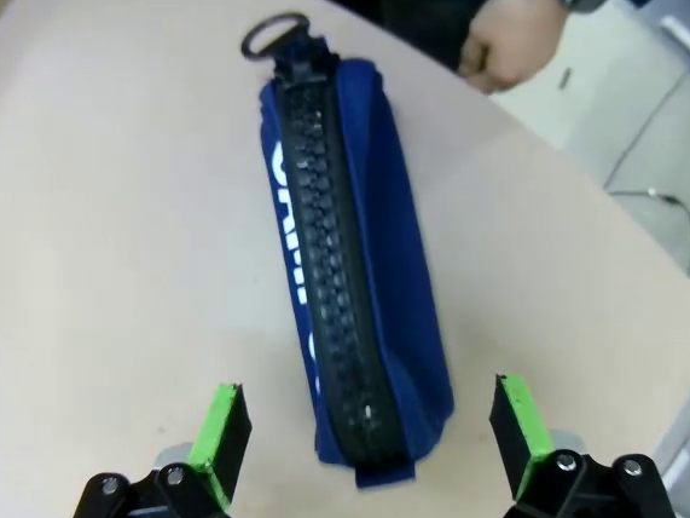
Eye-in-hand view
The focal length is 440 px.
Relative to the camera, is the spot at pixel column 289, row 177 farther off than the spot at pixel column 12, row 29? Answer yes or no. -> No
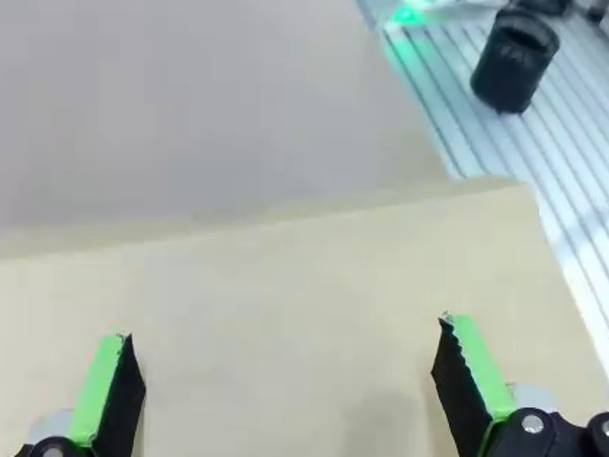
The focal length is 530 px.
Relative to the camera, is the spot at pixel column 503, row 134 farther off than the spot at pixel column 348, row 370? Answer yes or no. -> Yes
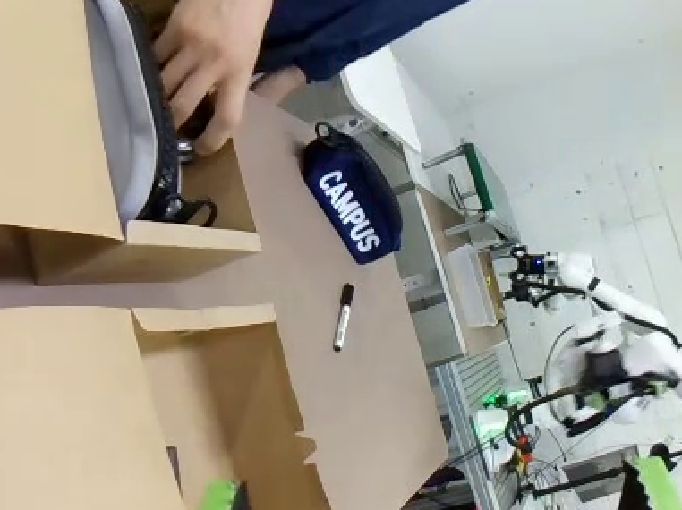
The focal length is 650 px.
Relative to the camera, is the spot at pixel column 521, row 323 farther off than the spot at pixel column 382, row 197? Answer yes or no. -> Yes
